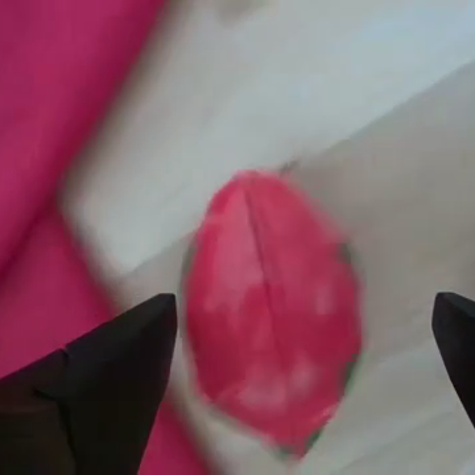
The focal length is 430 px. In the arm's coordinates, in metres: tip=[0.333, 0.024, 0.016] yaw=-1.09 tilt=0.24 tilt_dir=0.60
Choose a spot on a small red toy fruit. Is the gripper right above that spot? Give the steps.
Small red toy fruit: pixel (269, 310)
Going straight down, the gripper lands at: (309, 316)
Offset right in the image: about -0.009 m
Offset up in the image: about 0.004 m
Image right, in the arm's axes = (cos(yaw), sin(yaw)) = (cos(-1.09), sin(-1.09)) = (0.462, -0.887)
Image up, in the arm's axes = (-sin(yaw), cos(yaw)) = (0.887, 0.462)
Move = offset right * image right + offset up * image up = -0.009 * (0.462, -0.887) + 0.004 * (0.887, 0.462) = (-0.001, 0.010) m
Goal = tip + move = (0.333, 0.024) + (-0.001, 0.010) = (0.332, 0.034) m
Distance to move = sqrt((-0.001)^2 + 0.010^2) = 0.010 m
Lined up (within 0.02 m)? 0.010 < 0.02, so yes
